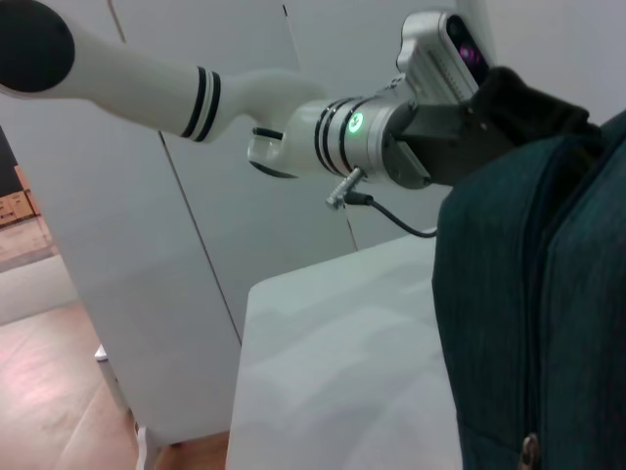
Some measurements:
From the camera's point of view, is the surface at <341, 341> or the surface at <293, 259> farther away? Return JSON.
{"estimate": "surface at <293, 259>"}
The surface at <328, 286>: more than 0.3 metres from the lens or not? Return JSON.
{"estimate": true}
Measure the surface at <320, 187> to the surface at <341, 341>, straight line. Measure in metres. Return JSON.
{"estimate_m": 0.86}
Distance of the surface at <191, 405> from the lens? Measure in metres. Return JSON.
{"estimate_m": 1.58}
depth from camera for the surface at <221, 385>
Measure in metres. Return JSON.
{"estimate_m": 1.56}
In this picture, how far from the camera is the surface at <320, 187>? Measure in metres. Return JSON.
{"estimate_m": 1.37}
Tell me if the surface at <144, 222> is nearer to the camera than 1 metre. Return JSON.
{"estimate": false}
